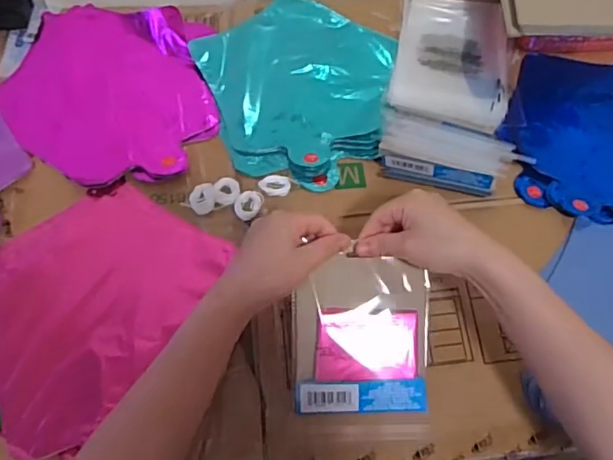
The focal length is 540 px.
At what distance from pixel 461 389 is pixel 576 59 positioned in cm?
45.8

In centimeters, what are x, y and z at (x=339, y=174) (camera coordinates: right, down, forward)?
(3.7, -5.8, 57.9)

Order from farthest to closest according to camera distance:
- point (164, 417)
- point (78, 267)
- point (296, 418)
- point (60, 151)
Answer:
point (60, 151) → point (78, 267) → point (296, 418) → point (164, 417)

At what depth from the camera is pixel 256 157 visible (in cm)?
59.2

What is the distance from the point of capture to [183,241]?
54.4 cm

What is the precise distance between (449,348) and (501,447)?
0.097 metres

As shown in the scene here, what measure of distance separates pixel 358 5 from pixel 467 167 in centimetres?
30.1

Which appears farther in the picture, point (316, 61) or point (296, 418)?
point (316, 61)

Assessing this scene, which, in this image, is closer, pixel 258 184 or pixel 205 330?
pixel 205 330

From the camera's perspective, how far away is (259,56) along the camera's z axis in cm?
65.7

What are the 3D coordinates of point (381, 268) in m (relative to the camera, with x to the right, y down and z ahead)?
(0.067, 0.035, 0.481)

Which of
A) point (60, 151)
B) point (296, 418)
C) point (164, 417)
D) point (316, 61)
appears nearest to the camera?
point (164, 417)

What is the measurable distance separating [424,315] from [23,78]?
20.38 inches

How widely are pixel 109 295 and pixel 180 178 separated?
0.464 ft

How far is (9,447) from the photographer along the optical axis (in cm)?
45.4

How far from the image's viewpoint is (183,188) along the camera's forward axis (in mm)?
578

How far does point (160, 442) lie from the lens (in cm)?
37.0

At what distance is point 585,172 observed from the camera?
0.565 metres

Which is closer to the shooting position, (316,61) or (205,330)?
(205,330)

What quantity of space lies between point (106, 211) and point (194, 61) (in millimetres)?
207

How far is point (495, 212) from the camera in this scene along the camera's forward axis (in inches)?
21.75

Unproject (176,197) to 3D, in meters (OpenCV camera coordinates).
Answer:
(-0.130, -0.032, 0.572)

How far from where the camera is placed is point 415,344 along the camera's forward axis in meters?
0.474
